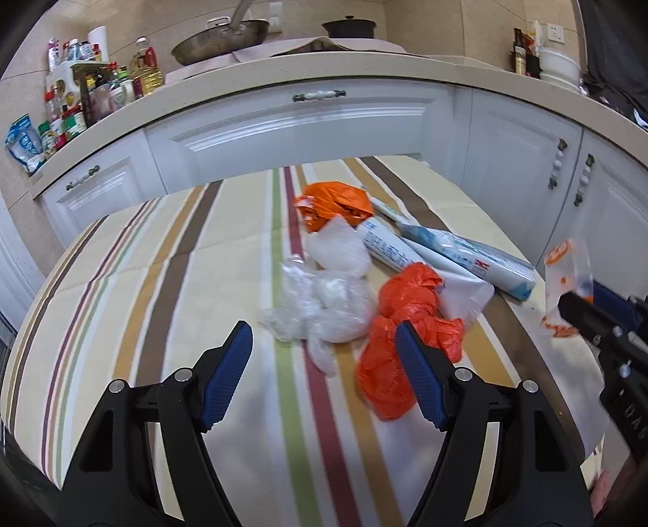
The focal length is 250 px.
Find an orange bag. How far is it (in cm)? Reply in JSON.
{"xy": [332, 202], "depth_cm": 22.7}
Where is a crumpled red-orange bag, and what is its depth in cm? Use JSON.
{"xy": [410, 297], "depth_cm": 13.6}
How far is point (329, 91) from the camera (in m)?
0.452
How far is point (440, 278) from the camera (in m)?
0.152
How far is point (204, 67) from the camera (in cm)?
43.8
